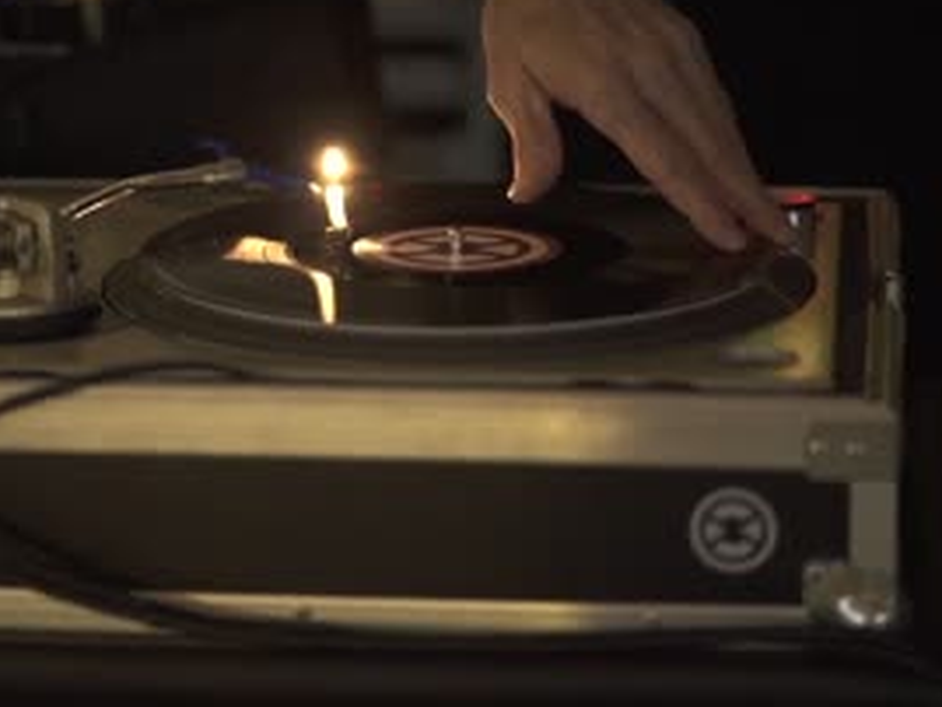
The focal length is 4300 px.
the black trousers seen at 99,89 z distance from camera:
2.48 metres
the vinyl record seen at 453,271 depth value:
1.88 metres
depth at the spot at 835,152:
2.83 metres
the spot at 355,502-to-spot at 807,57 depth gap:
1.08 metres
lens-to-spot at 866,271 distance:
1.95 metres
